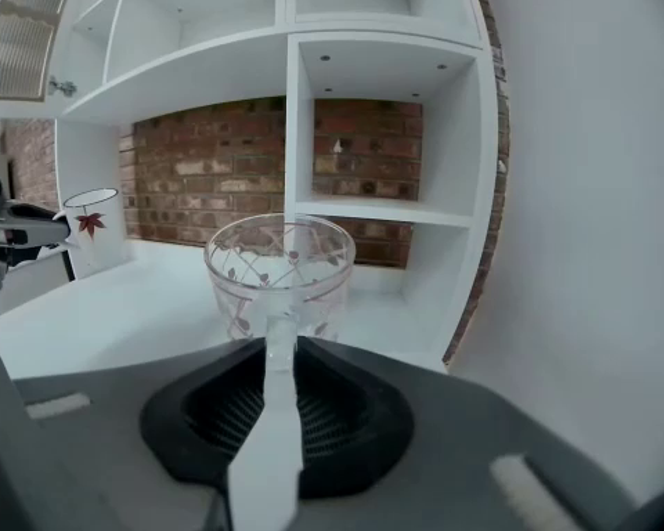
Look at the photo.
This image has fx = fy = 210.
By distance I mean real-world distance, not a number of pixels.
The segment joining the spot at <365, 354> and the spot at <145, 177> has a length of 88.3 centimeters.
The difference in camera distance, the spot at <299, 168> minus the spot at <264, 343>, is 17.6 centimeters.
The z-distance from the camera to the spot at <228, 162> is 52.4 centimeters.
The range from the camera to the spot at <418, 288> is 46.8 centimeters.
The spot at <365, 354> lies at roughly 9.4 centimeters from the camera.
The camera depth at the spot at <270, 183> is 55.2 centimeters.
The camera's distance to the spot at <145, 177> comes out to 52.8 centimeters.
